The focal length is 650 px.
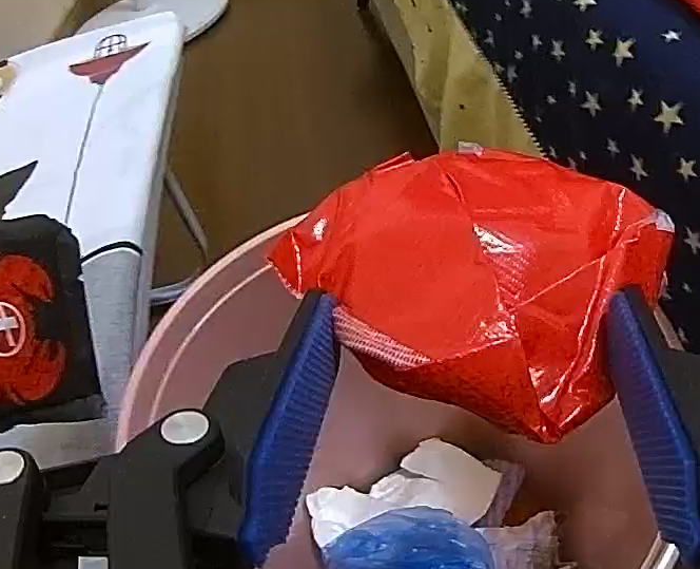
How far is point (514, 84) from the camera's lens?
0.34 metres

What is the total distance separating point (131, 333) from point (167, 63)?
0.27m

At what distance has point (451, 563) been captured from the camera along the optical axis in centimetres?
34.5

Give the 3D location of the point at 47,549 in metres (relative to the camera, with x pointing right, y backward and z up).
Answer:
(-0.040, -0.073, -0.036)

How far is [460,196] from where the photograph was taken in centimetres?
13.4

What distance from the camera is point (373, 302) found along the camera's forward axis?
12.0cm

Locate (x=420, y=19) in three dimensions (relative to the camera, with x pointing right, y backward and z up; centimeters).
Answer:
(6.0, -55.4, 24.0)

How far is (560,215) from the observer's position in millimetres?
129

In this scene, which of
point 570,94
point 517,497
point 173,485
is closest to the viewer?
point 173,485

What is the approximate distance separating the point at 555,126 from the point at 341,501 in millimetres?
287

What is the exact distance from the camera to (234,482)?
3.10 inches

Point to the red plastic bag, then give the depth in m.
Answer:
[489, 300], 0.115 m

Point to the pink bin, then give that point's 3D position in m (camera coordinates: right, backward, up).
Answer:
(178, 310), at (-0.085, -0.317, -0.015)

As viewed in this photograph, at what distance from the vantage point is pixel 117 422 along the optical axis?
27.8 centimetres

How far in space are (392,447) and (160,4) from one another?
120.8 centimetres

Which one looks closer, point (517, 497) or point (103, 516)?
point (103, 516)

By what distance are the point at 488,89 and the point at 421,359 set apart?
1.023ft

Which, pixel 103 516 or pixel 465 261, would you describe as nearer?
pixel 103 516

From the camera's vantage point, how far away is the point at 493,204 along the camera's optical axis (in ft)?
0.43
